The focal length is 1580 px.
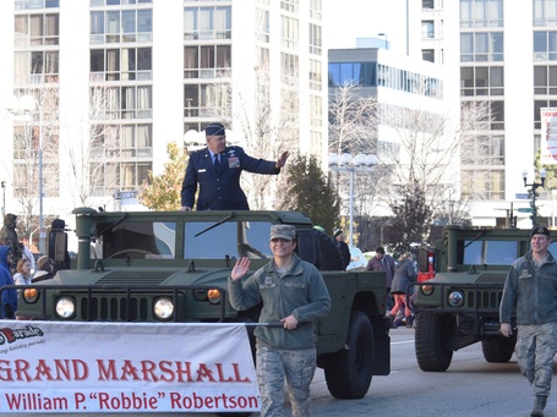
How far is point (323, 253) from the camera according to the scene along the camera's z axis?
51.5 ft

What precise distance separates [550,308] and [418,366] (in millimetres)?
6861

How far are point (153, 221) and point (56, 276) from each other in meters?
1.27

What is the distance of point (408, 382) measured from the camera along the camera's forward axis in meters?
19.4

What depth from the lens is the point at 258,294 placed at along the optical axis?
11.8 m

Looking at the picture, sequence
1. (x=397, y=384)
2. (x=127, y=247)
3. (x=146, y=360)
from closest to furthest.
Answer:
(x=146, y=360) → (x=127, y=247) → (x=397, y=384)

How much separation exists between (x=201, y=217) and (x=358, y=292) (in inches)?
83.0

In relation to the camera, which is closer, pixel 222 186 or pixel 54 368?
pixel 54 368

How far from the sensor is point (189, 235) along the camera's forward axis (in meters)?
15.6

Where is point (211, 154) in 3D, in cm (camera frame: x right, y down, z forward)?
(-70, -56, 1632)

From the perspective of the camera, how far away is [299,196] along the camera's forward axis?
6199 cm

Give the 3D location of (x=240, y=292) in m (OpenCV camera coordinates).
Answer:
(-0.28, 0.62, 11.62)

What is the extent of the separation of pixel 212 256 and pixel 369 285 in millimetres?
2186

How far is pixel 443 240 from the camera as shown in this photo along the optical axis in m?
22.2

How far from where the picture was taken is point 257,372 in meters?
11.5

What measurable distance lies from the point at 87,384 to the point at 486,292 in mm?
8500

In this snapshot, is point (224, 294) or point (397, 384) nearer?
point (224, 294)

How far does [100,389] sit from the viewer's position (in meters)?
12.8

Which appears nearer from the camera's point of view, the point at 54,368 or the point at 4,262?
the point at 54,368

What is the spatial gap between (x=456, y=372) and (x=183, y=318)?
7864 millimetres

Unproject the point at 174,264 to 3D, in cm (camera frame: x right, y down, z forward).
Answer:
(-102, 55, 1548)

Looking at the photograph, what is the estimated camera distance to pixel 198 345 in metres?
12.8

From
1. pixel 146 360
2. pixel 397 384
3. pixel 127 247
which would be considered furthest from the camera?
pixel 397 384
